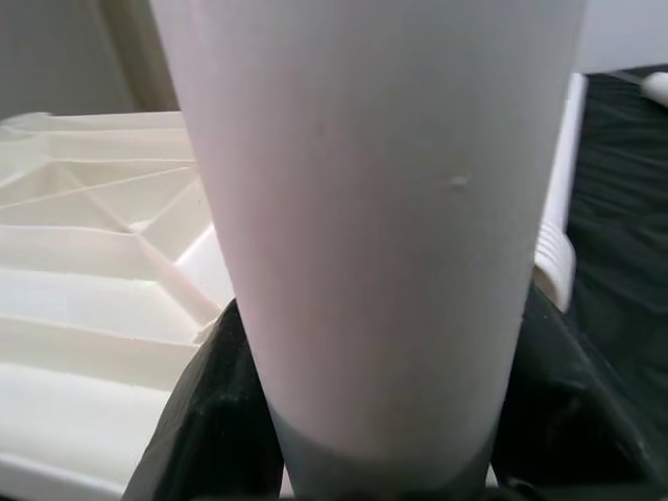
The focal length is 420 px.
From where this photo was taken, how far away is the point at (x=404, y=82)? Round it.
4 centimeters
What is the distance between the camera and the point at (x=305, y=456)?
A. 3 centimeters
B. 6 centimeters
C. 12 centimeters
B
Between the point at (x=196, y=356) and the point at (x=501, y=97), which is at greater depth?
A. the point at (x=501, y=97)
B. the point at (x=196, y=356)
B
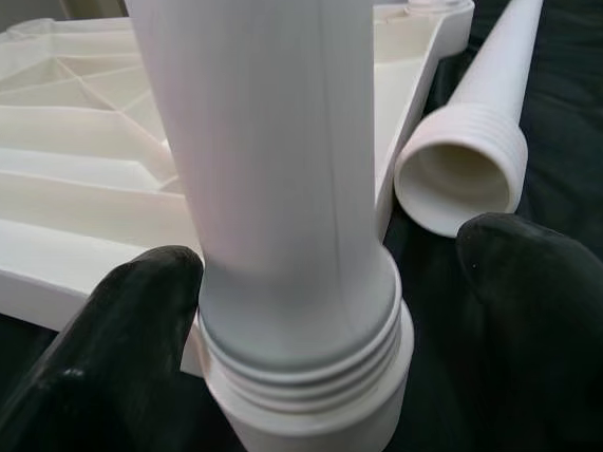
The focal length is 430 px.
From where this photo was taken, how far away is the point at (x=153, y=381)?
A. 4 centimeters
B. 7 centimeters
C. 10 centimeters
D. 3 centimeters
B
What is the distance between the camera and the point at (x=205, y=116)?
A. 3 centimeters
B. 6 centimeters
B
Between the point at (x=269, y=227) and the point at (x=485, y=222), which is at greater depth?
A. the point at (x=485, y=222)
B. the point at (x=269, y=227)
A
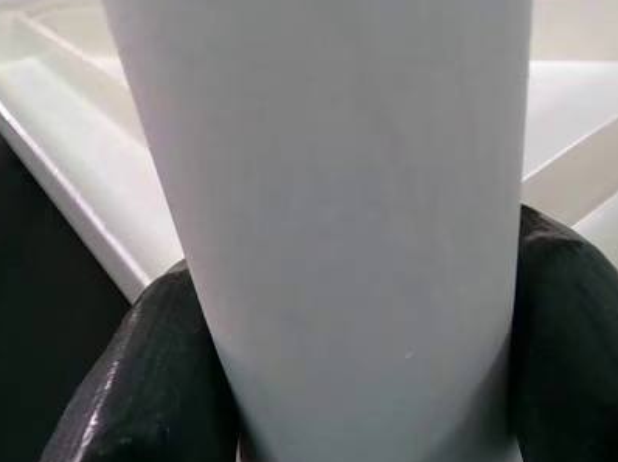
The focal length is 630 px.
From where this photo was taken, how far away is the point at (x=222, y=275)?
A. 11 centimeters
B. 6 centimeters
B
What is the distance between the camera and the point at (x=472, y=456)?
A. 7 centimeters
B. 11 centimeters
A
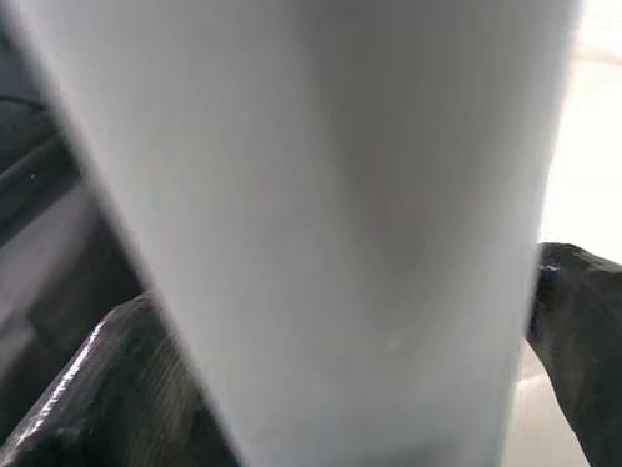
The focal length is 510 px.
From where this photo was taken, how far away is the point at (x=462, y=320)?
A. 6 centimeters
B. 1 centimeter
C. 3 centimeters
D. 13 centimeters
A
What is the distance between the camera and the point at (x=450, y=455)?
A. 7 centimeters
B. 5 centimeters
A
